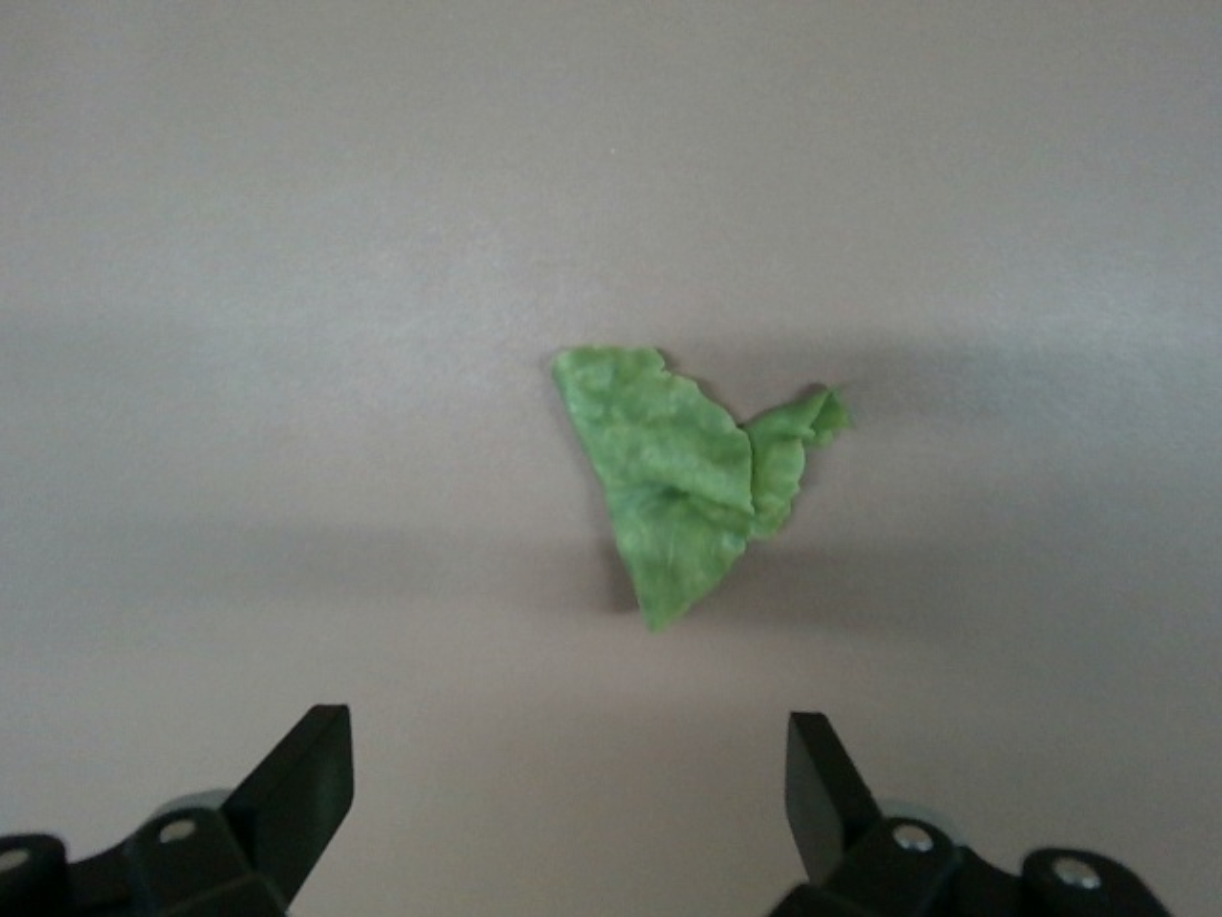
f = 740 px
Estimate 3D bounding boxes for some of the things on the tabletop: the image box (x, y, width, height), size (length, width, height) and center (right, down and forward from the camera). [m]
- green lettuce leaf: [552, 348, 298, 282]; [0.115, 0.104, 0.018]; [0.044, -0.002, 0.298] m

